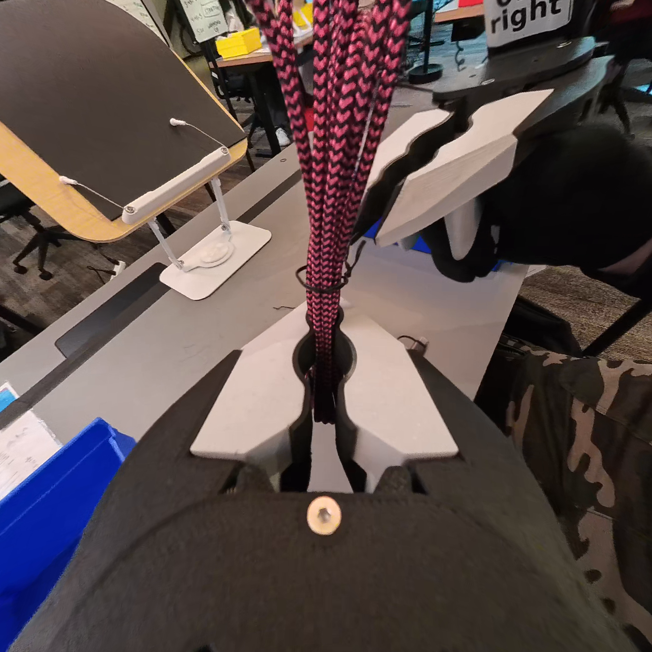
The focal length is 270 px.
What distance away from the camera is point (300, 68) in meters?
2.647

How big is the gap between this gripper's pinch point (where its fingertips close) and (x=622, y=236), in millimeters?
208

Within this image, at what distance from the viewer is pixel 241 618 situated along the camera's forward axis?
0.038 m

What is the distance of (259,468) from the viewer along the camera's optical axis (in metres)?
0.064

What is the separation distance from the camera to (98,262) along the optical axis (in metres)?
2.116

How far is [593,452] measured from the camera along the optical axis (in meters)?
0.308

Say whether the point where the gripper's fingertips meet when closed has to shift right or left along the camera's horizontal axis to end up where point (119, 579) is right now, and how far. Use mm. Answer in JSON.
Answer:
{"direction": "left", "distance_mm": 32}

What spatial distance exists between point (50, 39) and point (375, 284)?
2.050 ft

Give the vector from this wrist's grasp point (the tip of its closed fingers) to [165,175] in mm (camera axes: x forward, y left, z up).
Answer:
(286, 257, 225)

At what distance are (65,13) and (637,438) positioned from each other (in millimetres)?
987

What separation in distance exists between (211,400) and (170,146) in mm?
537

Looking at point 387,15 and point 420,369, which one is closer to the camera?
point 387,15

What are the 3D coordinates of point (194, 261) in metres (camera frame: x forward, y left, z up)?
(0.596, 0.288, 0.140)

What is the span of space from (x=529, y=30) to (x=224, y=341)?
453 mm

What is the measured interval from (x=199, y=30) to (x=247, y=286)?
5.704 ft

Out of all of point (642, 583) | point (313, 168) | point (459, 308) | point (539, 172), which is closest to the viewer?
point (313, 168)

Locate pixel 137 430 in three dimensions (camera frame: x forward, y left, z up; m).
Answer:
(0.386, 0.266, -0.147)

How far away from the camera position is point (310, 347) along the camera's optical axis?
0.106 meters

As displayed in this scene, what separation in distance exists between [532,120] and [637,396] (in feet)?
1.319

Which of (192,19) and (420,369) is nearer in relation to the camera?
(420,369)

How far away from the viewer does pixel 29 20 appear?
0.418 m

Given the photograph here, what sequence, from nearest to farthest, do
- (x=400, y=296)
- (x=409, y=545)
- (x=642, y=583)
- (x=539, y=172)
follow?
(x=409, y=545) → (x=539, y=172) → (x=642, y=583) → (x=400, y=296)

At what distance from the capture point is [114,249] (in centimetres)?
218.1

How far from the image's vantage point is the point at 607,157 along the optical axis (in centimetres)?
16.2

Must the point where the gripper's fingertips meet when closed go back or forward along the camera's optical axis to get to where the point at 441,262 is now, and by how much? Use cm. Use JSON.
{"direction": "forward", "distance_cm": 4.4}

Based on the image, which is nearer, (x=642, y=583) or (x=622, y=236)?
(x=622, y=236)

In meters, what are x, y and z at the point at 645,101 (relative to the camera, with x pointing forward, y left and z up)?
(1.825, -2.128, 1.498)
